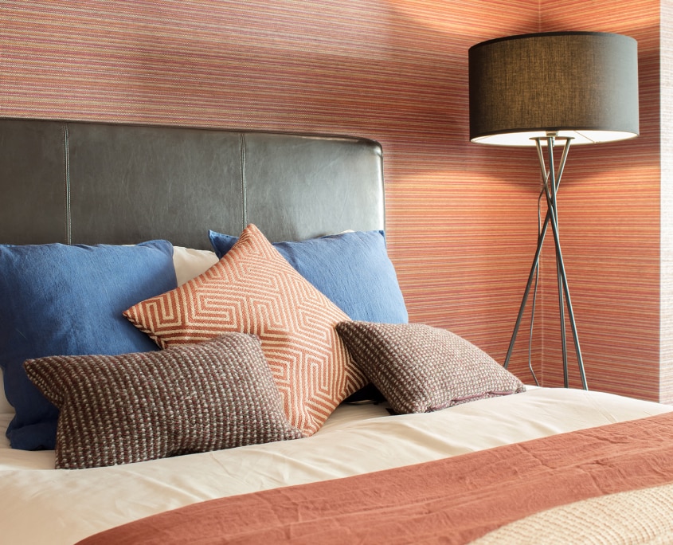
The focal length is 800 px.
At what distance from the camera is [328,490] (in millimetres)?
1232

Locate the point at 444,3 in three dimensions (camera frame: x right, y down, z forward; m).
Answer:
(0.44, -1.10, 3.26)

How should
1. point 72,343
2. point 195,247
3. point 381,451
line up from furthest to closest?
point 195,247 → point 72,343 → point 381,451

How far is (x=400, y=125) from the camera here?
124 inches

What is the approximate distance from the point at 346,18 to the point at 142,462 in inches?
80.7

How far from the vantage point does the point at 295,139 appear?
2.71m

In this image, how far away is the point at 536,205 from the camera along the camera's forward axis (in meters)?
3.55

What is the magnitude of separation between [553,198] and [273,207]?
106 centimetres

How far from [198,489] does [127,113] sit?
162cm

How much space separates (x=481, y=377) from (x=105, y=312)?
926 millimetres

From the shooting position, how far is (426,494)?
1224mm

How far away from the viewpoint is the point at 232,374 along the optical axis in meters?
1.64

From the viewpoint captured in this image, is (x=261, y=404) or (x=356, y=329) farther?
(x=356, y=329)

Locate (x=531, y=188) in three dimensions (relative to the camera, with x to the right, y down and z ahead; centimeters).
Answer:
(87, -37, 356)

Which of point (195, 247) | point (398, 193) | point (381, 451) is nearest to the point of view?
point (381, 451)

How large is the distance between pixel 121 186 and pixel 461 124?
5.06ft

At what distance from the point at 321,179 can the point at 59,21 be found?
97 centimetres

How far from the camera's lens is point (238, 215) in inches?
102

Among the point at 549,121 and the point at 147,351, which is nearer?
the point at 147,351

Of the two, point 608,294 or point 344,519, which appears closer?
point 344,519

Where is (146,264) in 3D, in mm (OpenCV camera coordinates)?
(-482, -19, 2021)

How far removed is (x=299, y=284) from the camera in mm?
2023

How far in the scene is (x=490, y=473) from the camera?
1318mm
